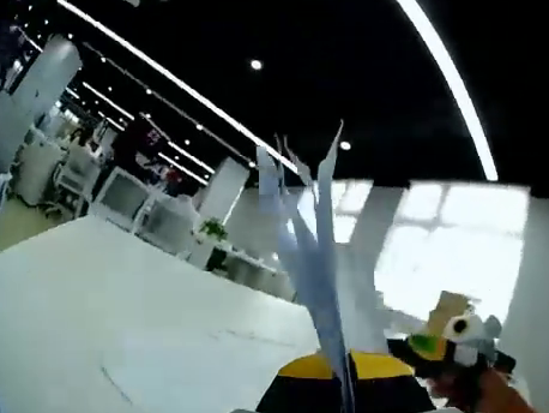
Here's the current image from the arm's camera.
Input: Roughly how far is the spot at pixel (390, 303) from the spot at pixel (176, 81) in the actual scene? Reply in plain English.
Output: In the real scene, the spot at pixel (390, 303) and the spot at pixel (176, 81) are separated by 4.35 meters, point to point.
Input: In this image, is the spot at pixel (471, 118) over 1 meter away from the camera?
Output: yes
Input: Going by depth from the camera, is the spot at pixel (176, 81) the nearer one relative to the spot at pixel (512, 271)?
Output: no
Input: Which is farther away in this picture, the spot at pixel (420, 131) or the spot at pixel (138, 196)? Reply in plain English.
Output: Checking the spot at pixel (420, 131) against the spot at pixel (138, 196), the farther from the camera turns out to be the spot at pixel (420, 131).
